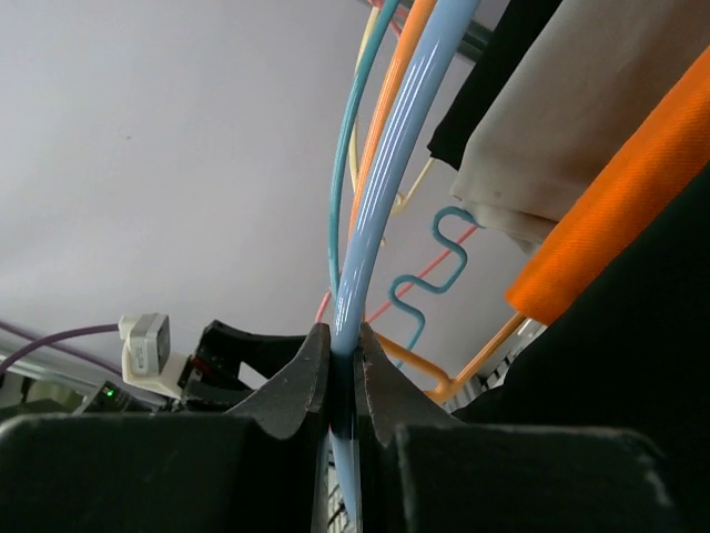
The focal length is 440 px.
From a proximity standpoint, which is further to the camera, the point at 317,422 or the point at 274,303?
the point at 274,303

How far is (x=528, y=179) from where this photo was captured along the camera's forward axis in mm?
226

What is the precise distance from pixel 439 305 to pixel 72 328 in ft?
2.025

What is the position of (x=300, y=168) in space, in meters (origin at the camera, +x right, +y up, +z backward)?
(-0.076, 0.142, -0.605)

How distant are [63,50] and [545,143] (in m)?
0.586

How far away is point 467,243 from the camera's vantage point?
0.669m

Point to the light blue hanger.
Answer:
[391,189]

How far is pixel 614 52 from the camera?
0.691ft

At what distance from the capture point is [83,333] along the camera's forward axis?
71.9 centimetres

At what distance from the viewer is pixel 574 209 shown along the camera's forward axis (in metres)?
0.177

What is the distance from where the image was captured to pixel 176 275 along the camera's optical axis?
68.2 centimetres

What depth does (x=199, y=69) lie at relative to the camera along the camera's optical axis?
544 mm

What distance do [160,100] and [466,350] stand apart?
2.019ft

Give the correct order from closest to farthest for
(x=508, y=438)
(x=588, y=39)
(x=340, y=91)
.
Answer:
(x=508, y=438)
(x=588, y=39)
(x=340, y=91)

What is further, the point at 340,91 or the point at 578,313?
the point at 340,91

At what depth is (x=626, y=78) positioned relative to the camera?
0.701ft

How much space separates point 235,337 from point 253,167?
26.9cm

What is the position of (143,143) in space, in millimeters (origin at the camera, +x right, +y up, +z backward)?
(-286, 171, -585)
